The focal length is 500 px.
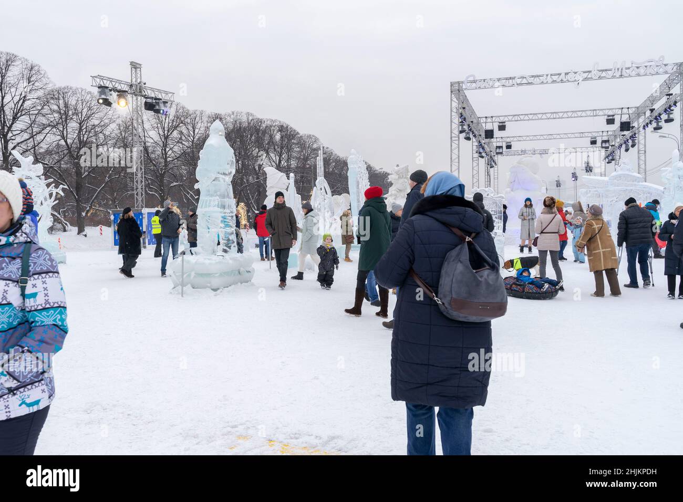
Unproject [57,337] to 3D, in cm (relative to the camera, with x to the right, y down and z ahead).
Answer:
(-117, 36, 204)

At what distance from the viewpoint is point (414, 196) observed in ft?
19.9

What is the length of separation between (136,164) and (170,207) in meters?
14.8

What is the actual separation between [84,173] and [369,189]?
34.5 metres

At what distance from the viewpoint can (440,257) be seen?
2.54m

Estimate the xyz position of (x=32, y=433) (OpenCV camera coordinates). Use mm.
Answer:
(-1288, 764, 2070)

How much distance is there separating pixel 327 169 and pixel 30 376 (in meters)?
58.4

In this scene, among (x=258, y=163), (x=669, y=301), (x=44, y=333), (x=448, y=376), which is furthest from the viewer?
(x=258, y=163)

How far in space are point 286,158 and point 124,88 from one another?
24883mm

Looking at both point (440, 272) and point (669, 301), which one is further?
point (669, 301)

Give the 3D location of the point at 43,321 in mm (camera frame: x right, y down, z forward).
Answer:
(-1218, 287, 2031)

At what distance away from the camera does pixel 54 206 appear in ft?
123

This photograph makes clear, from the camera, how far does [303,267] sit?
41.1 ft

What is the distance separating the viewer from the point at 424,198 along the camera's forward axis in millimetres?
2625

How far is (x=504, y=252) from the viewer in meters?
17.7

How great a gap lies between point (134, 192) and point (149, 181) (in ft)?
58.5

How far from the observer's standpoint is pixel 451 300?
2.39 metres

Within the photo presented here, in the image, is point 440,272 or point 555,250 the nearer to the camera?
point 440,272

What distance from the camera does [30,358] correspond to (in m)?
2.03

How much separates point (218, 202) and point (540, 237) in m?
6.46

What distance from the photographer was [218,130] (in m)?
10.4

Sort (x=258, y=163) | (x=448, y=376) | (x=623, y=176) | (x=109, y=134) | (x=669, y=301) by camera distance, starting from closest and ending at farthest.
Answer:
(x=448, y=376)
(x=669, y=301)
(x=623, y=176)
(x=109, y=134)
(x=258, y=163)
